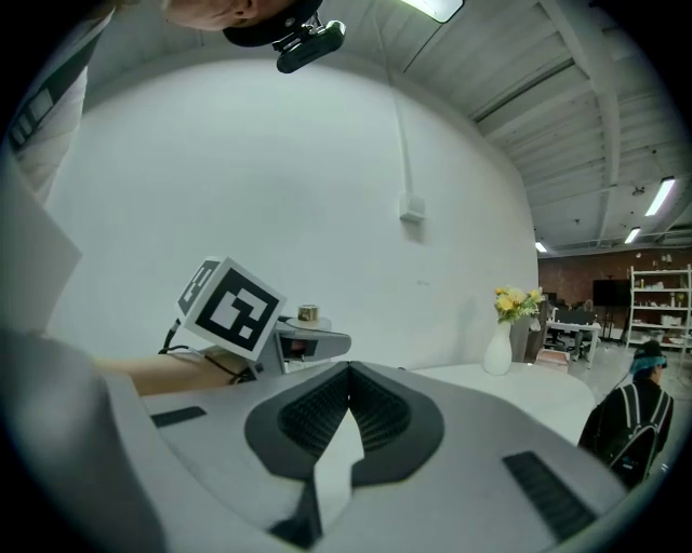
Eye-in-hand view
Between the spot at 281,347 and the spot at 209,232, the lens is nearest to the spot at 281,347.
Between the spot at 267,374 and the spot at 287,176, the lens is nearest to the spot at 267,374.
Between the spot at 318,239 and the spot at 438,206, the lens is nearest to the spot at 318,239.
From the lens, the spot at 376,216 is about 512 millimeters away.
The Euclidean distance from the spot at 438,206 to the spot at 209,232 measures 821 millimeters.
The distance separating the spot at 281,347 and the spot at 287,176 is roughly 474 millimeters.
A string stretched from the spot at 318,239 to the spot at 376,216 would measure 210 millimeters.
